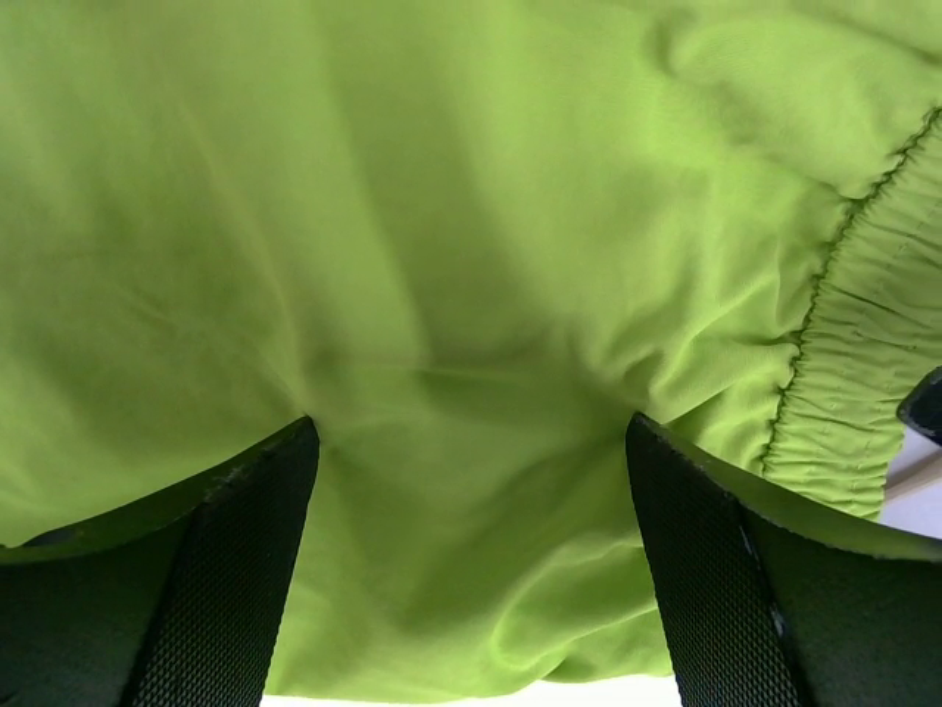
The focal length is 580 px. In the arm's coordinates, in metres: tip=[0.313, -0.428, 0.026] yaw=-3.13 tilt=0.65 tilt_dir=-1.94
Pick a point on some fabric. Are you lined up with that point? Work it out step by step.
Fabric: at (468, 231)
Going straight down, the gripper lands at: (468, 426)
Gap right in the image ≈ 0.000 m
Gap up in the image ≈ 0.050 m
Image right, in the arm's axes = (cos(yaw), sin(yaw)) = (cos(-3.13), sin(-3.13)) = (-1.000, -0.012)
Image up, in the arm's axes = (-sin(yaw), cos(yaw)) = (0.012, -1.000)
Move = gap right · image right + gap up · image up = 0.000 · (-1.000, -0.012) + 0.050 · (0.012, -1.000) = (0.001, -0.050) m
Goal = tip + move = (0.313, -0.428) + (0.001, -0.050) = (0.314, -0.478) m
Length of the move = √(0.001² + (-0.050)²) = 0.050 m
Lined up (within 0.02 m)? 0.050 ≥ 0.02, so no
